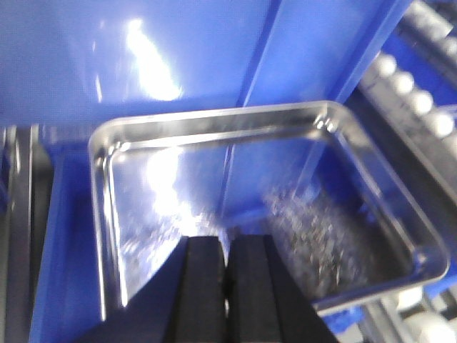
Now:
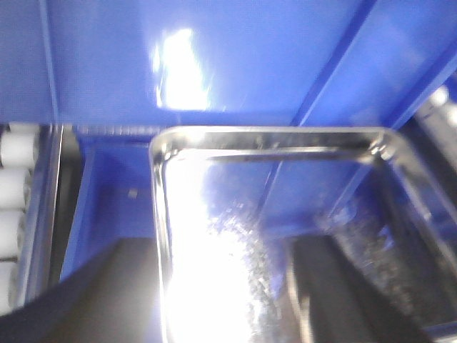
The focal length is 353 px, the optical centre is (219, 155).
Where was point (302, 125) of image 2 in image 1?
[246, 106]
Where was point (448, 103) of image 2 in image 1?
[397, 72]
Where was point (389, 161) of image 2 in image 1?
[335, 134]
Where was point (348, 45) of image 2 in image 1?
[273, 20]
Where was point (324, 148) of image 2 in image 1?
[273, 127]
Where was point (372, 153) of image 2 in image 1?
[318, 128]
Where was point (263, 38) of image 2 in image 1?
[186, 20]
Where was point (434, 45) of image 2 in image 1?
[361, 13]
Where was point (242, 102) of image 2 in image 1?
[181, 88]
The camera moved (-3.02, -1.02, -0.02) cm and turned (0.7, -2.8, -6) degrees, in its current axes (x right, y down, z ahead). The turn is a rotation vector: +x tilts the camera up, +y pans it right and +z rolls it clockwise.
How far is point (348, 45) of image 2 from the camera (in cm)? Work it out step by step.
In image 1: (273, 20)
Lens distortion: small
Corrected for the turn = (273, 20) rotated by (-0.7, 2.8, 6) degrees = (304, 31)
Shift in x = 304 - 348 = -44 px
Pixels from centre = 304 - 219 = 85 px
Depth = (focal length × move right - pixels from centre × move ahead) / shift = (353 × (-3.02) - 85 × (-0.02)) / (-44) = (-1066.06 - (-1.7)) / (-44) = -1064.36 / (-44) = 24.2 cm
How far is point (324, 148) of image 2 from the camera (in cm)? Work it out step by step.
In image 1: (273, 127)
Lens distortion: small
Corrected for the turn = (273, 127) rotated by (-0.7, 2.8, 6) degrees = (293, 138)
Shift in x = 293 - 324 = -31 px
Pixels from centre = 293 - 219 = 74 px
Depth = (focal length × move right - pixels from centre × move ahead) / shift = (353 × (-3.02) - 74 × (-0.02)) / (-31) = (-1066.06 - (-1.48)) / (-31) = -1064.58 / (-31) = 34.3 cm
